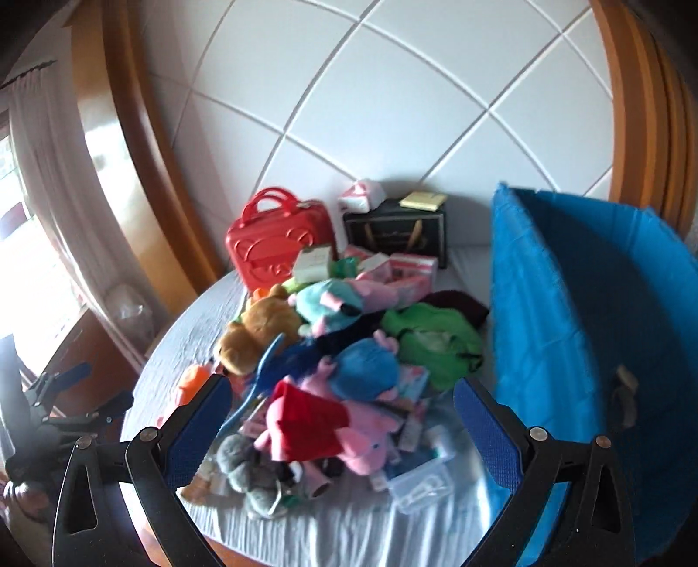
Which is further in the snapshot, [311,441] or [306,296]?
[306,296]

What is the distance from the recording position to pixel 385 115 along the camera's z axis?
64.0cm

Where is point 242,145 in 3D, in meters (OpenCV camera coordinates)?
(-0.328, -0.463, 0.695)

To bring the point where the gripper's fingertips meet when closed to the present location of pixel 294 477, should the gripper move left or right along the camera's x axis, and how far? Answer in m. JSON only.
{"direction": "left", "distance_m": 0.082}

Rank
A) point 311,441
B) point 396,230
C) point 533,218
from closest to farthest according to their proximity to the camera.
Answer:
1. point 311,441
2. point 533,218
3. point 396,230

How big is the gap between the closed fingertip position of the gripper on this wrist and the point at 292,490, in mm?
328

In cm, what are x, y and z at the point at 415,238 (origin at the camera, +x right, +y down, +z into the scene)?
(17.9, -15.3, 69.7)

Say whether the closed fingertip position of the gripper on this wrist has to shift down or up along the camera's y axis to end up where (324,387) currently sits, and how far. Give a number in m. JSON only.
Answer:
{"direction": "down", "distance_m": 0.100}

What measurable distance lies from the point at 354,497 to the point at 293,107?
94.2 centimetres

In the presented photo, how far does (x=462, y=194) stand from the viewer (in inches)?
28.55

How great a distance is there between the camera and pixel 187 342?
70.4cm

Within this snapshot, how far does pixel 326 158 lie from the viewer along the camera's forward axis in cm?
75.3

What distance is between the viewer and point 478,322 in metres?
0.537

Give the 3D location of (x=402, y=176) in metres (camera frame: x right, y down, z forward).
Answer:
(0.163, -0.361, 0.750)

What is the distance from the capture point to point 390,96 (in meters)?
0.598

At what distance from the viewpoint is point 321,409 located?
327mm

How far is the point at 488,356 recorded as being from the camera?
0.478 metres

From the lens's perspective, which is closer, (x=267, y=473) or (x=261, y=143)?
(x=267, y=473)

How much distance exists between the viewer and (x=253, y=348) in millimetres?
469

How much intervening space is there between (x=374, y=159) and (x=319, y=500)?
846mm

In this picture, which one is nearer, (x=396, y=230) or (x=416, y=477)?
(x=416, y=477)

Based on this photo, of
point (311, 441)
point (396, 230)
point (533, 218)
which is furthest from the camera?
point (396, 230)

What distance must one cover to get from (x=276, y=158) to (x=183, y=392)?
2.287 feet

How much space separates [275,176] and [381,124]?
1.191 ft

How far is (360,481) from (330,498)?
2.25 inches

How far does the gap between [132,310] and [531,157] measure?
1.941 meters

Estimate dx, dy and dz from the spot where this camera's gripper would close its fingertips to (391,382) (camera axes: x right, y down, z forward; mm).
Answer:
(64, 95, 259)
